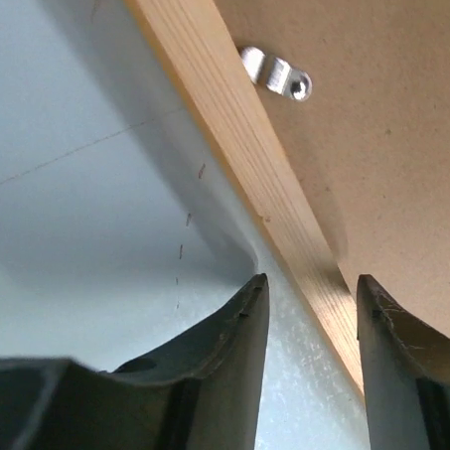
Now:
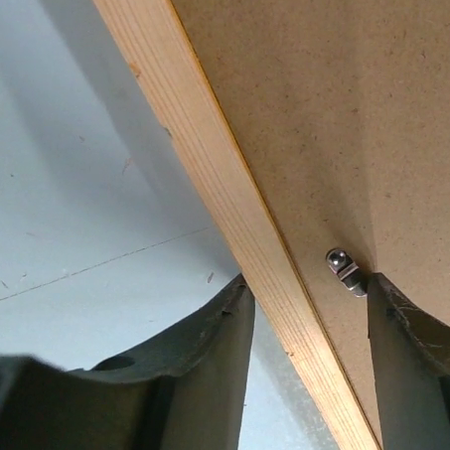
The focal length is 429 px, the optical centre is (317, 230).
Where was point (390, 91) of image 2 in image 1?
out of view
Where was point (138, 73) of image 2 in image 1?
out of view
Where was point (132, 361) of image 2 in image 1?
on the gripper
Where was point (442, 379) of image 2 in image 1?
on the gripper
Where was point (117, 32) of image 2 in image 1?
out of view
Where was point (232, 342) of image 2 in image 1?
on the gripper
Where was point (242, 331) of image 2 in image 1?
on the gripper
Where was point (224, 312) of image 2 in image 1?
on the gripper
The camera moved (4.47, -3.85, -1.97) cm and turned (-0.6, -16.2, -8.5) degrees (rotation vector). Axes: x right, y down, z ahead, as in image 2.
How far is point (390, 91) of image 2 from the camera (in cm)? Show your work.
Match in image 1: out of view, so can't triangulate
Depth: about 12.7 cm
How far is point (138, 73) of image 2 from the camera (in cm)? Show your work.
Match in image 1: out of view, so can't triangulate
Depth: about 10.3 cm
